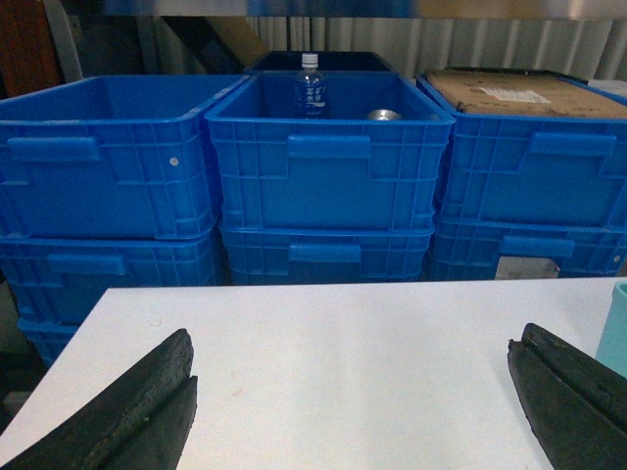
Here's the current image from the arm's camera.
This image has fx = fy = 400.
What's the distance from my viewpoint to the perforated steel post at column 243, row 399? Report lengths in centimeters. I can't answer that: there isn't a perforated steel post in the photo.
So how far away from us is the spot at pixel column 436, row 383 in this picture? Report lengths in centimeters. The spot at pixel column 436, row 383 sits about 39.8 cm away.
